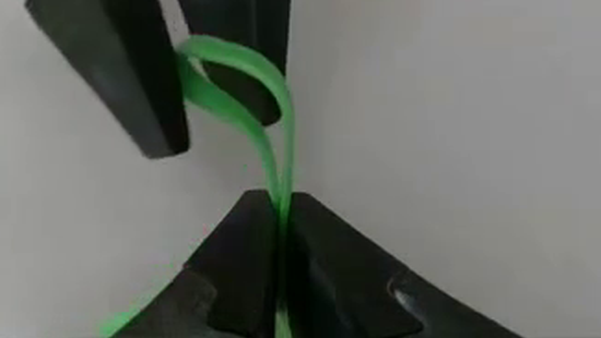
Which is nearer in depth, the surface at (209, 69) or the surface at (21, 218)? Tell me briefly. Closer: the surface at (209, 69)
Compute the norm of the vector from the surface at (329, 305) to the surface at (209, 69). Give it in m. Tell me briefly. Looks like 0.054 meters.
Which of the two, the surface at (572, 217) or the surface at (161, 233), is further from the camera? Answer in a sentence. The more distant is the surface at (572, 217).
